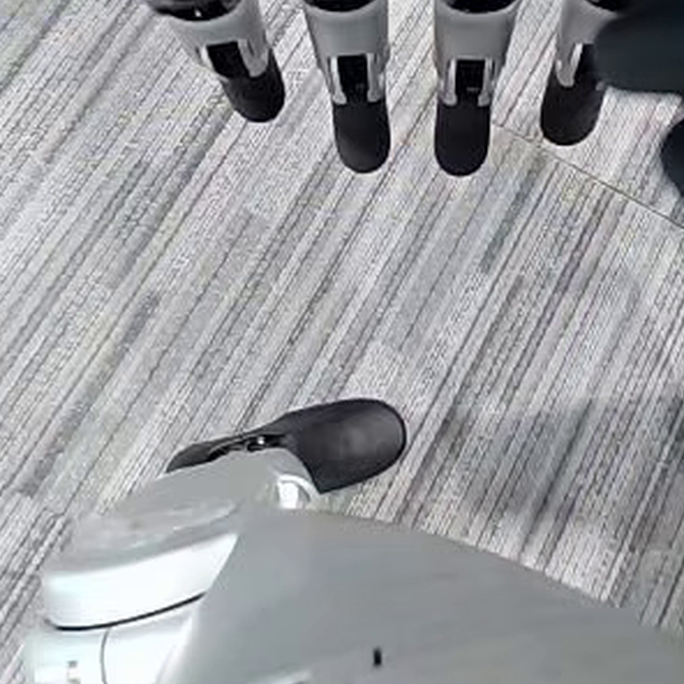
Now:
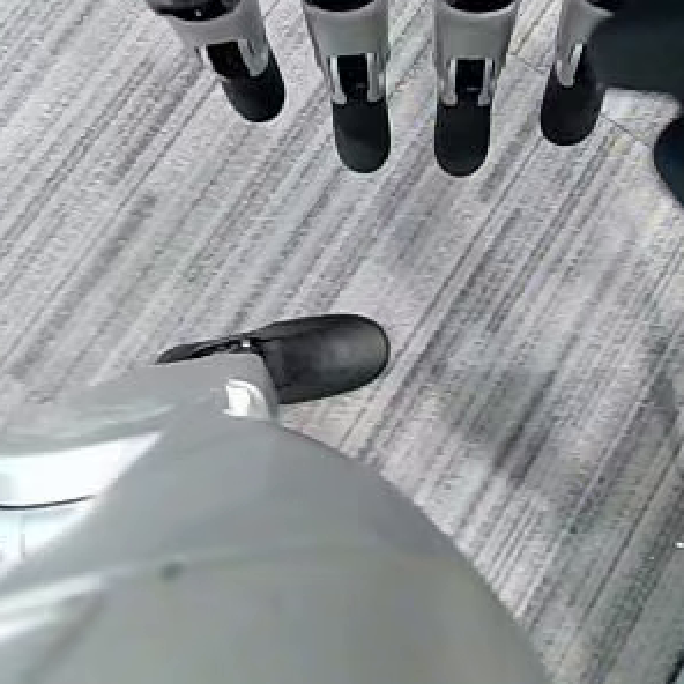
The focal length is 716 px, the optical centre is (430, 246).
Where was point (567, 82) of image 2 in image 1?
on the gripper
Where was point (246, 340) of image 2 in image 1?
[259, 437]
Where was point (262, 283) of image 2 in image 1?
[270, 374]
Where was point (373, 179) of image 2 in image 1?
[374, 258]
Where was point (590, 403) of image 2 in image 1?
[613, 468]
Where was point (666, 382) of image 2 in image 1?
out of view
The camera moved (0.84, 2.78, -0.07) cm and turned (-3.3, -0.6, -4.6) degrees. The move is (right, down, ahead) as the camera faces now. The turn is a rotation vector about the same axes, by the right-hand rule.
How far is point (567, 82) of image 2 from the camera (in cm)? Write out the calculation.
In image 1: it moves with the camera, so can't triangulate
Estimated depth ≈ 16.2 cm
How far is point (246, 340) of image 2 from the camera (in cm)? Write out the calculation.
In image 1: (259, 437)
Lens distortion: small
With the camera's turn undone = (259, 437) rotated by (3.3, 0.6, 4.6) degrees = (256, 379)
Shift in y = 379 - 340 = 39 px
Pixels from centre = 379 - 246 = 133 px
Depth = (focal length × move down - pixels from centre × move ahead) / shift = (716 × 2.78 - 133 × (-0.07)) / 39 = (1990.48 - (-9.31)) / 39 = 1999.79 / 39 = 51.3 cm
